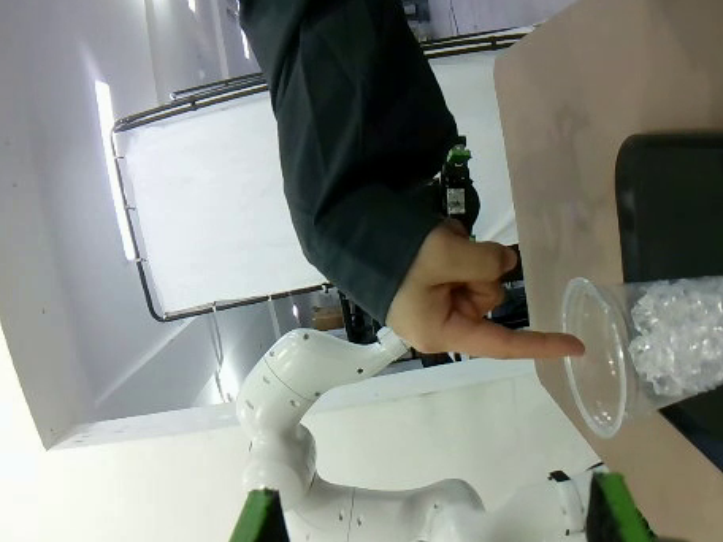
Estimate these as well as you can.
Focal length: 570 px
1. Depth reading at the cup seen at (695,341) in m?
Its depth is about 0.27 metres.
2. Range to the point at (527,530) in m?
It's 0.82 metres away.
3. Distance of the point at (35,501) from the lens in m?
Around 2.15 metres.
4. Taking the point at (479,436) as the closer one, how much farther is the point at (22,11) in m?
Around 0.45 metres, I think.
